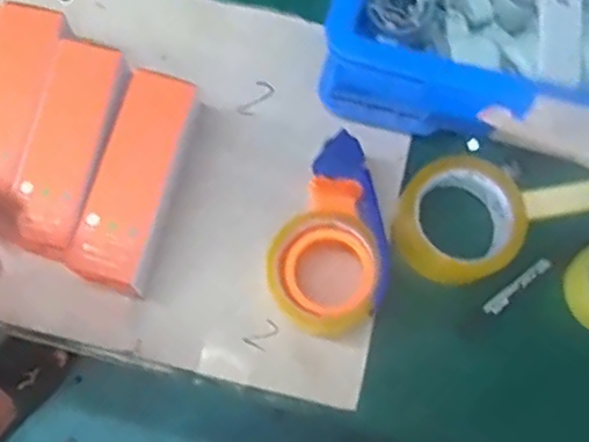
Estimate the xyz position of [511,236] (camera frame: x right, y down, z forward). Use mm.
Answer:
(179, 12, 637)

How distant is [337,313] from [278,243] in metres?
0.07

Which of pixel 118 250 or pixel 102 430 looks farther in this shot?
pixel 102 430

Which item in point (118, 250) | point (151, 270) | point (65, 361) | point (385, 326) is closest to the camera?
point (118, 250)

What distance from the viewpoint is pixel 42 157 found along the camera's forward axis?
59.8 cm

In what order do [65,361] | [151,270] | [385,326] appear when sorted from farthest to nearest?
[65,361], [385,326], [151,270]

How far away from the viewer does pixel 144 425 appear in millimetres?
1326

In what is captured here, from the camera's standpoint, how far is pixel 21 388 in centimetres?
126.4

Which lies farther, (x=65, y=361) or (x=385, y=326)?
(x=65, y=361)

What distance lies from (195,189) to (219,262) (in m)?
0.07

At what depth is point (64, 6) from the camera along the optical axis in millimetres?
691

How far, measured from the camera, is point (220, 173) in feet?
2.19

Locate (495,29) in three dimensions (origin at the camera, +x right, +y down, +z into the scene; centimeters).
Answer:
(17.7, -17.0, 67.4)

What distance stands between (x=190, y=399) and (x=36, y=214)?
815 mm

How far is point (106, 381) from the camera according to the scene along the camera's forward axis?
1337 mm

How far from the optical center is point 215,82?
681 millimetres

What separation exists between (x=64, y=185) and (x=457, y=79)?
31.8cm

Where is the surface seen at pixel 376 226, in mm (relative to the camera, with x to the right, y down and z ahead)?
(66, 5, 620)

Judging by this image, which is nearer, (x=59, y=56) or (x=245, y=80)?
(x=59, y=56)

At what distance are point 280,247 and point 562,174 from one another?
26.5 cm

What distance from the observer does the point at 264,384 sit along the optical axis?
0.63 meters

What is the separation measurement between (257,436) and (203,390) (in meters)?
0.12

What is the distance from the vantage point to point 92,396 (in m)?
1.33
